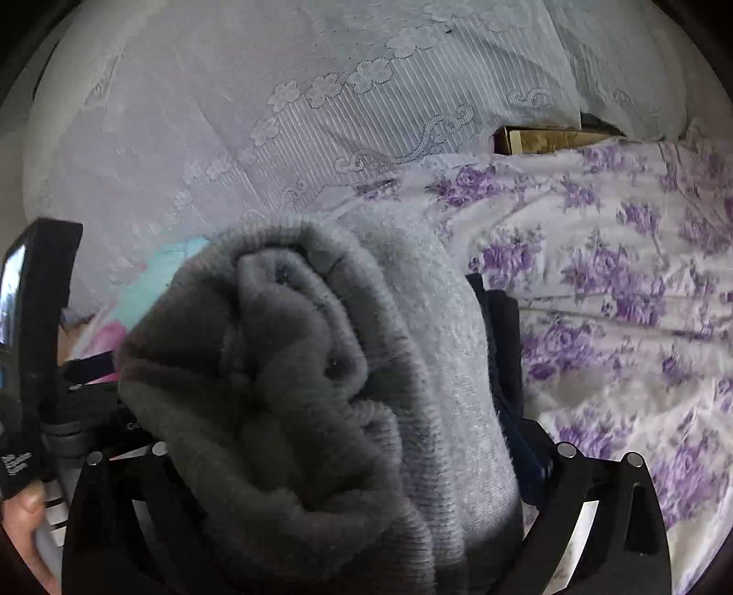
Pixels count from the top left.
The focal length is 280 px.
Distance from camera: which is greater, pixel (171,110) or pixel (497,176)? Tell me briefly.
Looks like pixel (171,110).
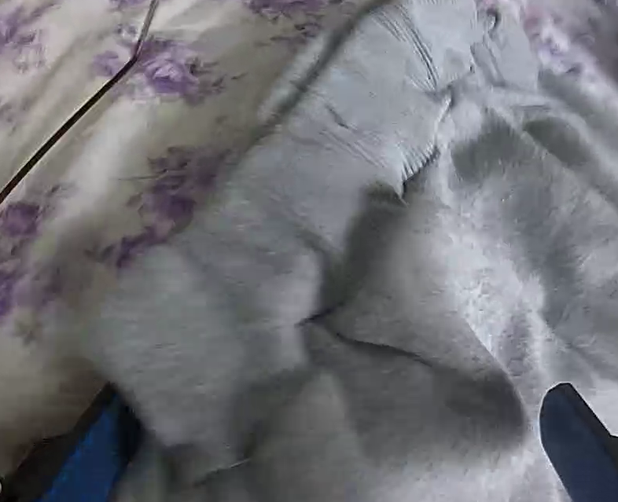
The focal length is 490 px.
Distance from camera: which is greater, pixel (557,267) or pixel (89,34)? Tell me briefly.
Looks like pixel (89,34).
